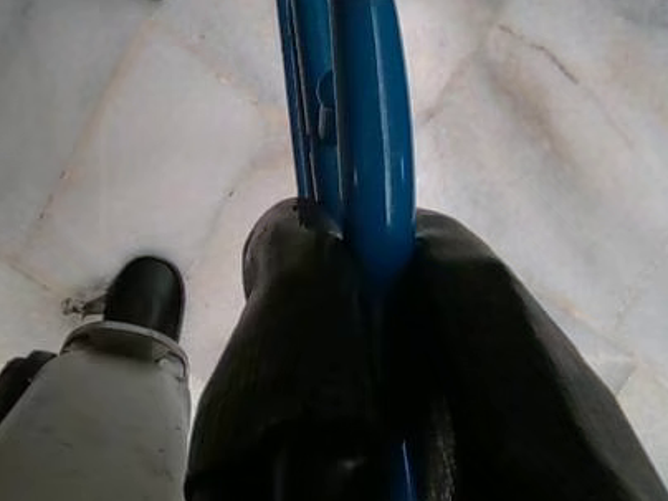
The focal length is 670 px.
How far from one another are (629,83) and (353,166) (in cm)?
71.5

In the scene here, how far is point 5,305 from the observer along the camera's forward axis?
0.59 metres

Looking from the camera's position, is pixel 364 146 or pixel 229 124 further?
pixel 229 124

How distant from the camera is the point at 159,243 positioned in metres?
0.61

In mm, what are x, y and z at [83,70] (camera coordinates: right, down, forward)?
(-231, -166, 587)

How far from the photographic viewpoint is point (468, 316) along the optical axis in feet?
0.22

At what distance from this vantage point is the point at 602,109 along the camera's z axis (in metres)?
0.70

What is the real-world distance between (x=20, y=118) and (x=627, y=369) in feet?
2.13

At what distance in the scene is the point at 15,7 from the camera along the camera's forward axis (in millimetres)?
569

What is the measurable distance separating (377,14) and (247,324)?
37mm

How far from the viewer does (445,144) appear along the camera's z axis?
668 mm

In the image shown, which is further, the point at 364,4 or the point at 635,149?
the point at 635,149

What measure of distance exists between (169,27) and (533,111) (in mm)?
369

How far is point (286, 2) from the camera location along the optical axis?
120mm

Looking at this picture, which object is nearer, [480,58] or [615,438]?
[615,438]

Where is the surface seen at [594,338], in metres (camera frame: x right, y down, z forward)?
(0.262, 0.087, 0.719)

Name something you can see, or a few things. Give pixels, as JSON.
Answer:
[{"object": "blue hanger", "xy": [366, 7]}]

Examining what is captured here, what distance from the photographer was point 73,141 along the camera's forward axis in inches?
23.28
